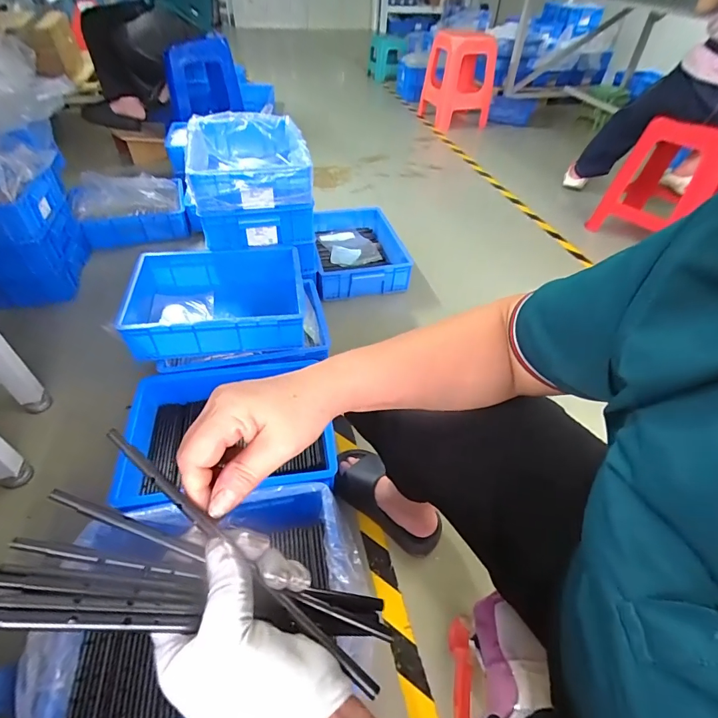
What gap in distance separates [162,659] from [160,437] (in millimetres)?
733

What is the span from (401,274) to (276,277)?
389 millimetres

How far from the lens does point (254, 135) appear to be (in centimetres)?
133.6

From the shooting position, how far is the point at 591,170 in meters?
1.69

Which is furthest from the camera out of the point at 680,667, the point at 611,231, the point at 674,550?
the point at 611,231

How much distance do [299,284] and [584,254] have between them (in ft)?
3.83

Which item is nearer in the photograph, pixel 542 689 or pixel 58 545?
pixel 58 545

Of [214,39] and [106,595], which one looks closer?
[106,595]

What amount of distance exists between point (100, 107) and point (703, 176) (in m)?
2.73

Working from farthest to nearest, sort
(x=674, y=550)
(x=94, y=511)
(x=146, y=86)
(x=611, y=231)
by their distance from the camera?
1. (x=146, y=86)
2. (x=611, y=231)
3. (x=94, y=511)
4. (x=674, y=550)

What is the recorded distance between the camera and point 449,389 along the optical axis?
1.189ft

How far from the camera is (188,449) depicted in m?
0.26

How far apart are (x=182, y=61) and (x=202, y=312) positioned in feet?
6.14

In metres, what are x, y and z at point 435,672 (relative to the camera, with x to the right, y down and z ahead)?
(0.121, 0.492, 0.636)

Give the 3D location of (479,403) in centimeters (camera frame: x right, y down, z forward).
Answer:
(11.6, 4.3, 39.0)

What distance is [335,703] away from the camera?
0.672ft

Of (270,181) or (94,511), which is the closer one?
(94,511)

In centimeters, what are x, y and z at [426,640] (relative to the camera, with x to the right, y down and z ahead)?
(11.0, 46.0, 66.3)

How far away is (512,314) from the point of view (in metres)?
0.36

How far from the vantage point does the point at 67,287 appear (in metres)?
1.29

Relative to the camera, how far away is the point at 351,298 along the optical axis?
4.302 feet

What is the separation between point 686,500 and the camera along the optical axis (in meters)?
0.20

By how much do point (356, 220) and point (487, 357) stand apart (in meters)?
1.32
